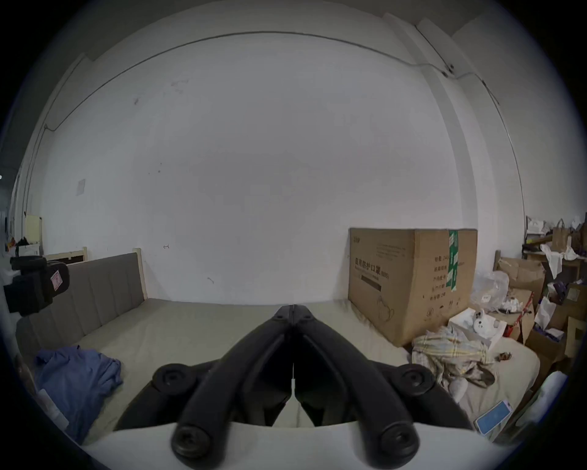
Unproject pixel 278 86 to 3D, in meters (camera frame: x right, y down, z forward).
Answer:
(-0.121, -1.175, 1.039)

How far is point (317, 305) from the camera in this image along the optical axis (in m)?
1.061

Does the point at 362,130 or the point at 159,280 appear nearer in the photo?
the point at 159,280

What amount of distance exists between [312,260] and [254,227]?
0.428 meters

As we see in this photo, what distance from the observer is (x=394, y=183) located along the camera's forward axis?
44.95 inches

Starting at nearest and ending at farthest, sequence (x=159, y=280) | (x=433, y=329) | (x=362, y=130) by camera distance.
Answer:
(x=433, y=329) < (x=159, y=280) < (x=362, y=130)

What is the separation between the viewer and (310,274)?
1.121 m

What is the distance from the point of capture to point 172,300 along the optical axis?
1.006m

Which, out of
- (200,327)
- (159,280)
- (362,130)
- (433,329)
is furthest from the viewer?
(362,130)

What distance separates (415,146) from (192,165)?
1.786 m

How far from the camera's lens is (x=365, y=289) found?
2.930 ft

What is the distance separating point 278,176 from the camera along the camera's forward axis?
1.073 m

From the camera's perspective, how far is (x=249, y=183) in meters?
1.056

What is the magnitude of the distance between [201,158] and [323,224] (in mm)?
952

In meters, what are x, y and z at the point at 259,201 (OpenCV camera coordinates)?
(-0.214, -0.215, 1.068)

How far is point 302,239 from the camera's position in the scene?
1107 mm

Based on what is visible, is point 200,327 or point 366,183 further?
point 366,183

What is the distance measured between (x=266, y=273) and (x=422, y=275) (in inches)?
34.21

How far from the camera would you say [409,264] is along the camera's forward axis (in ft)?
1.806

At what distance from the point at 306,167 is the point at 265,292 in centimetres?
86.9

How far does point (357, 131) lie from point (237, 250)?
1217 mm

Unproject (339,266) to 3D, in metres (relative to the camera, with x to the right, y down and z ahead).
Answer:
(0.314, 0.212, 1.141)
